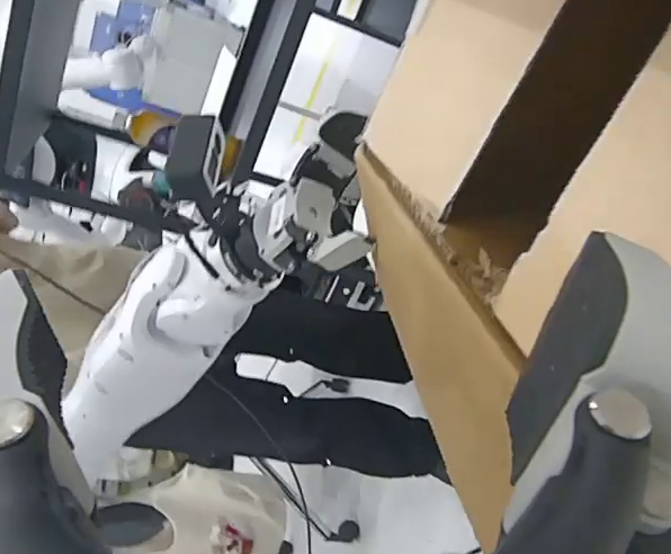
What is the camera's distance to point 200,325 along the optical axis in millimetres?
517

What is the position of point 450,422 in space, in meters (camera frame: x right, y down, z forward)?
(0.046, 0.059, 0.225)

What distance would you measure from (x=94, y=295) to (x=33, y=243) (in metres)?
0.14

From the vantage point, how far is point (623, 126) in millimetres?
168

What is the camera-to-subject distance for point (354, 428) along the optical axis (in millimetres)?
947

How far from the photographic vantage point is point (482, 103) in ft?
0.83

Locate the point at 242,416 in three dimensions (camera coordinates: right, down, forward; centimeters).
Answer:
(-14.0, 21.5, 85.0)

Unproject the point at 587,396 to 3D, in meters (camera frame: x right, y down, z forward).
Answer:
(0.034, 0.017, 0.075)

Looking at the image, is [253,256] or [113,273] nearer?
[253,256]

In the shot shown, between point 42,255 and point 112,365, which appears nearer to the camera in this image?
point 112,365

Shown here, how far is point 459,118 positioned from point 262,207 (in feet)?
0.75

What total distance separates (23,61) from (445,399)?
0.70 m

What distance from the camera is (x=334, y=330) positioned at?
3.494 feet

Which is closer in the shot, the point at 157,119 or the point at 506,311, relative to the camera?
the point at 506,311

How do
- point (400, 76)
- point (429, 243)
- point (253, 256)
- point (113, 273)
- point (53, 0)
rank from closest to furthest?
point (429, 243) < point (400, 76) < point (253, 256) < point (53, 0) < point (113, 273)

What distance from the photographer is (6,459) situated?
7.3 centimetres

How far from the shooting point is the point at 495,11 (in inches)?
10.17

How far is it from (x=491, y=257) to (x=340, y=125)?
8.40 inches

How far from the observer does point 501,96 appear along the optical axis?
24.3cm

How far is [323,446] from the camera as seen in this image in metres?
0.92

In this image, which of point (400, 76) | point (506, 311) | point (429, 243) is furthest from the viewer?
point (400, 76)

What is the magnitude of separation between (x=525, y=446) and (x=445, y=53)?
25.3cm

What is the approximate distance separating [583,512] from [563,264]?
12.9cm
